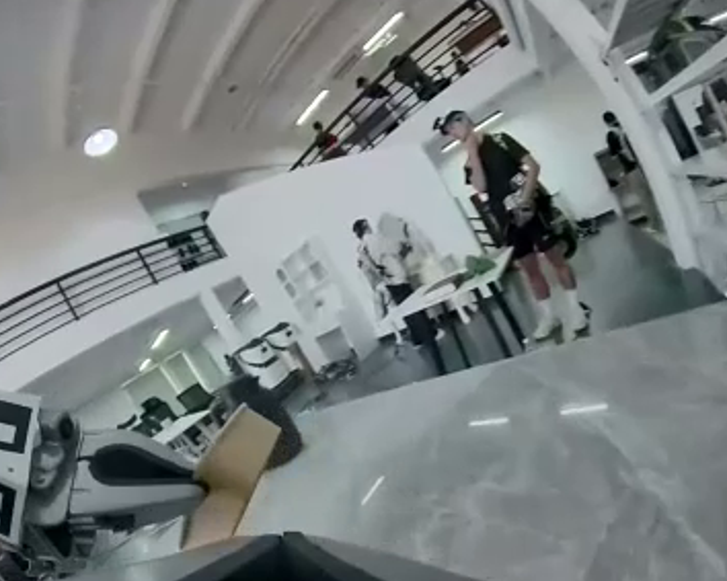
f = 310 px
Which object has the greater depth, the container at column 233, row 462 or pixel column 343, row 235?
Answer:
Pixel column 343, row 235
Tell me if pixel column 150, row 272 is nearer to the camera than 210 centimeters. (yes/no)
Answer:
No
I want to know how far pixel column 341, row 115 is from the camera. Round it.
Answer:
~5.53 meters
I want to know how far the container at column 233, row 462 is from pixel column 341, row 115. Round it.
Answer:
~6.23 meters
